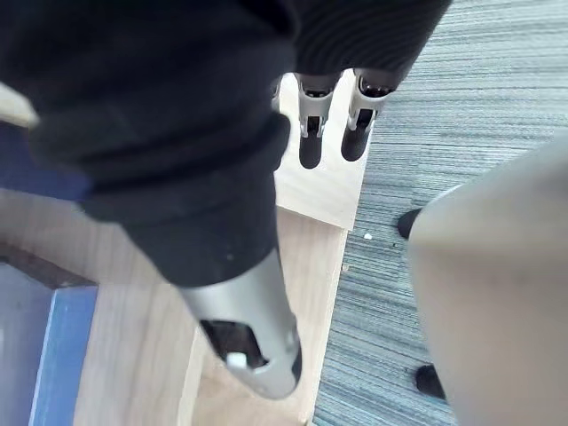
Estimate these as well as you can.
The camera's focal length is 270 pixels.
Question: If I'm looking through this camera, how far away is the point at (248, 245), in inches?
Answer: 2.5

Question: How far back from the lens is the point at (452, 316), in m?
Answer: 0.105

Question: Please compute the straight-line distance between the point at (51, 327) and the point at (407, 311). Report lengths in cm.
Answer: 57.7

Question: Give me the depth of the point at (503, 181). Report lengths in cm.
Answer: 12.7

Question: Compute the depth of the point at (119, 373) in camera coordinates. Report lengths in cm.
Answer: 23.8

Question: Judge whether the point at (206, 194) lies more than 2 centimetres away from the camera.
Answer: yes

